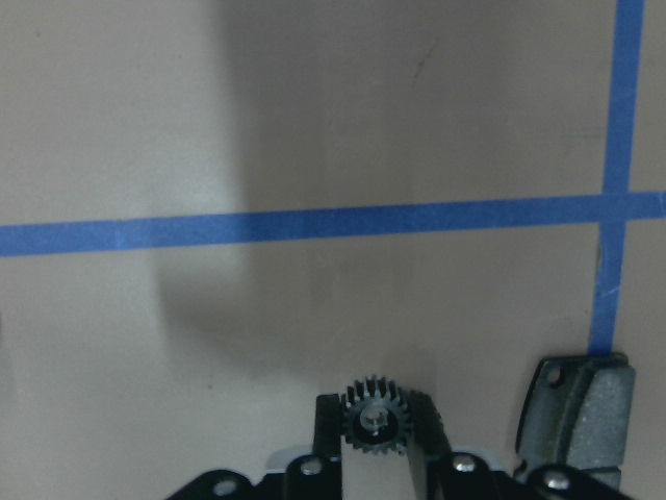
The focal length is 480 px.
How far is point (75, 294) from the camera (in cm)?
15.7
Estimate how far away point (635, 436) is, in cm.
19.8
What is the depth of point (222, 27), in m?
0.14
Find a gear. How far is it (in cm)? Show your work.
Pixel: (376, 422)
Opposite edges: (376, 379), (376, 452)
Apparent size = 452 - 379 = 73 px
Real size ≈ 2.2 cm
Depth = focal length · real size / apparent size = 480 · 2.2 / 73 = 14.5 cm
